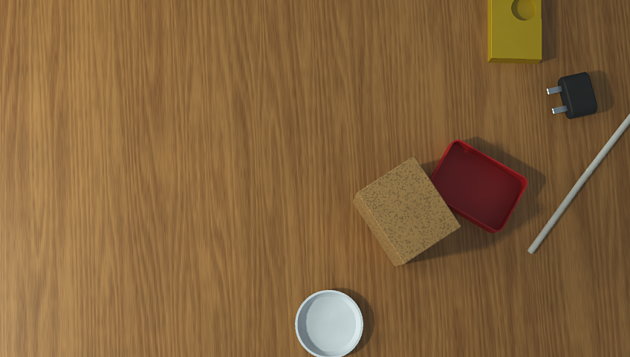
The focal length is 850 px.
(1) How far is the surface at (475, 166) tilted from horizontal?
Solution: 0°
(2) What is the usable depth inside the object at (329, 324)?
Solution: 0.4 inches
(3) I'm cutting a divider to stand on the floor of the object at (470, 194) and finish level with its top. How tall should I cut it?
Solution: 0.9 inches
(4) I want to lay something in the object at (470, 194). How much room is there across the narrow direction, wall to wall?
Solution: 2.5 inches
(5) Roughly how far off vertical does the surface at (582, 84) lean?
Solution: 90°
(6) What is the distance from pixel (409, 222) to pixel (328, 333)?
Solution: 6.5 inches
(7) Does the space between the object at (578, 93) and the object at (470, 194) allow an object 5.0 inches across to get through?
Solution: no
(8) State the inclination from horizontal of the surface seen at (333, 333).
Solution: 0°
